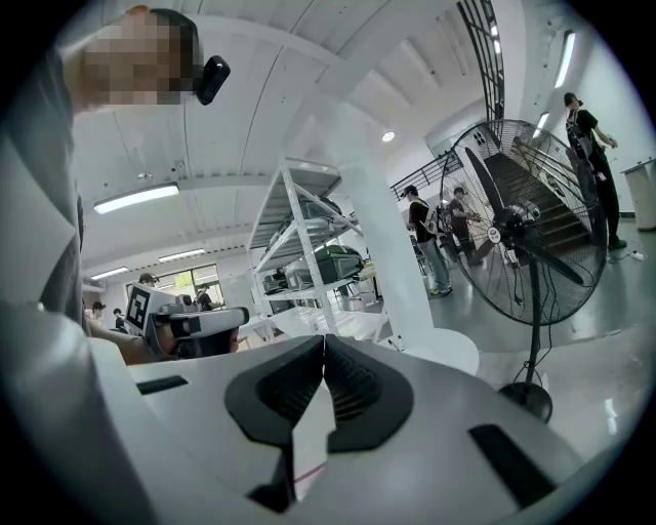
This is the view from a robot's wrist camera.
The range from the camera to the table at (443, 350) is 49.5cm.
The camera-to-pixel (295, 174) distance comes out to 105.7cm.
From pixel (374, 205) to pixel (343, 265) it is 44.6cm.
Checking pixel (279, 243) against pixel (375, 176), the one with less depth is pixel (375, 176).
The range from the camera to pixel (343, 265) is 101.2cm.
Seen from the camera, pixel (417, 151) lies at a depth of 447.0cm.
